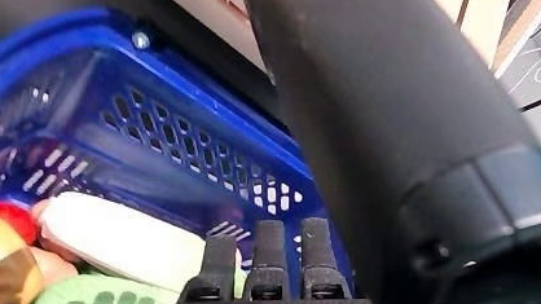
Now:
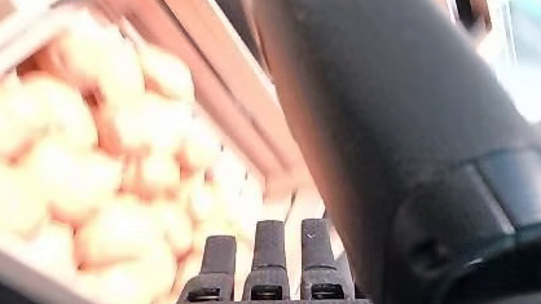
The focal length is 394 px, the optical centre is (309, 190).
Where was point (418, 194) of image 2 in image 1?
on the gripper
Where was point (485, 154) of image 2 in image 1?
on the gripper
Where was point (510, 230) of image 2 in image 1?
on the gripper
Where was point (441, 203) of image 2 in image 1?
on the gripper
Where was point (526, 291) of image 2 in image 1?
on the gripper
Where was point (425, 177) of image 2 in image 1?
on the gripper
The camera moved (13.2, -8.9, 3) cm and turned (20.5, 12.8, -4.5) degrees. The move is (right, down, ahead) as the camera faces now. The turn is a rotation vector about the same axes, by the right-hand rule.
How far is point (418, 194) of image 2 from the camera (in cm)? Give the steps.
Match in image 1: it moves with the camera, so can't triangulate
Depth ≈ 5.4 cm
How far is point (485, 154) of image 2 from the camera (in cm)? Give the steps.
Match in image 1: it moves with the camera, so can't triangulate
Depth ≈ 5.3 cm
